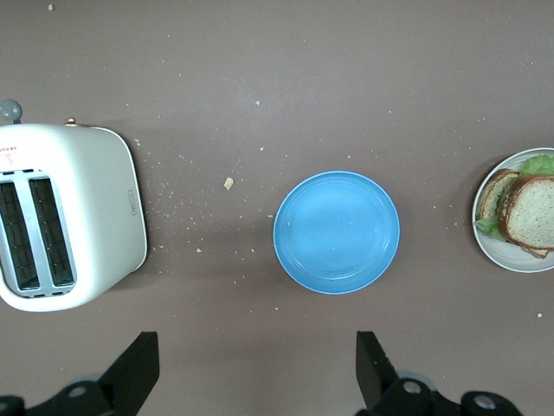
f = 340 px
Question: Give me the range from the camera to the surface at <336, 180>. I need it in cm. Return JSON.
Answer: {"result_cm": 52.4}

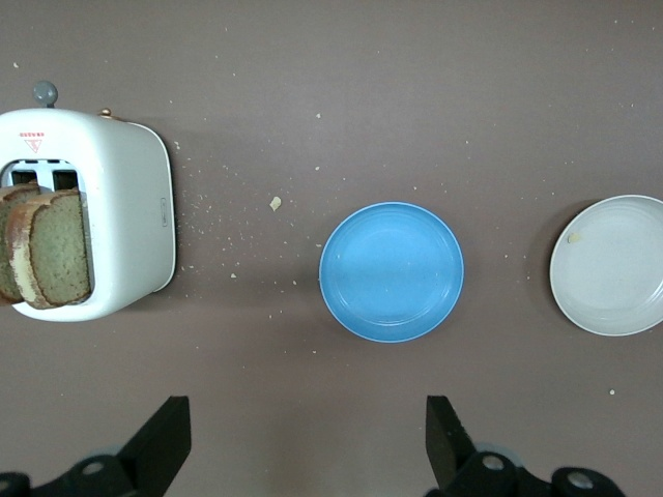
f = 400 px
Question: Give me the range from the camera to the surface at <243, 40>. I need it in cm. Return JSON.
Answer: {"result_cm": 52.6}

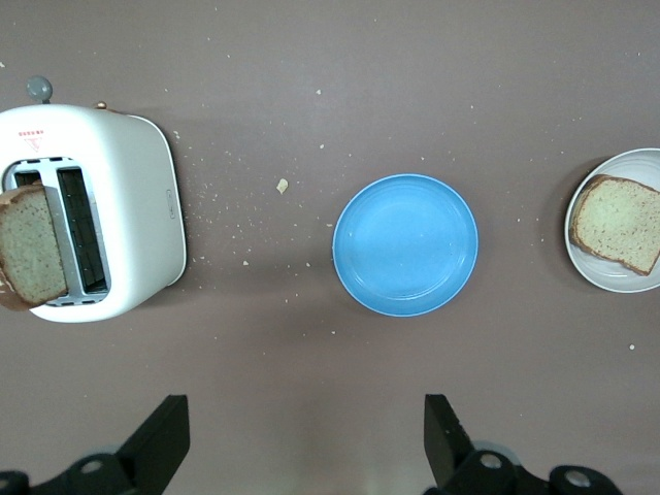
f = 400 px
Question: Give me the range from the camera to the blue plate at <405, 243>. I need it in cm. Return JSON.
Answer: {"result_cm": 56.3}

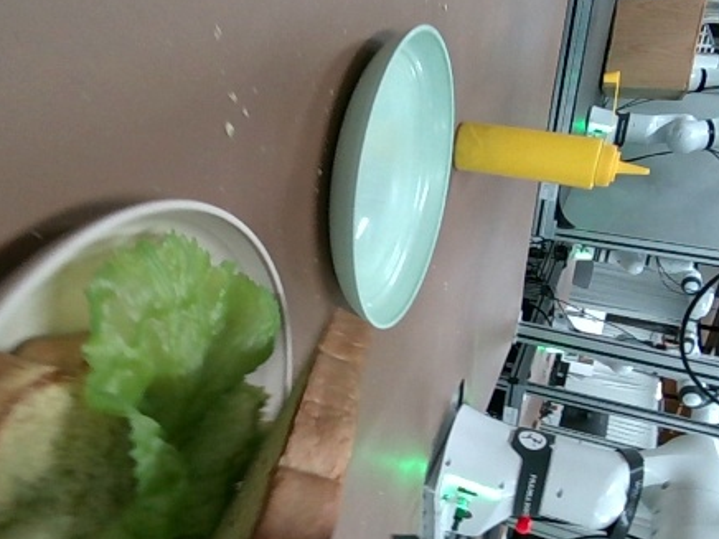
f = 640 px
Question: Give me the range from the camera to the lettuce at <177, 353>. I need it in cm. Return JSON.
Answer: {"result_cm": 19.8}

